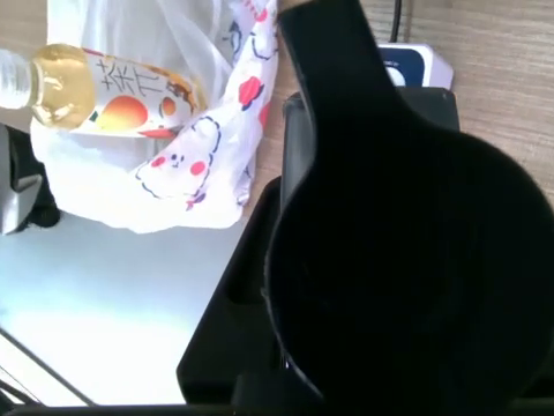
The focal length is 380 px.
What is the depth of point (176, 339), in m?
1.410
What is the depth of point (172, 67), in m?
0.412
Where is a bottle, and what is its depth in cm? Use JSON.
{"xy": [94, 93], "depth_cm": 30.0}
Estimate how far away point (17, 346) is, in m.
1.946
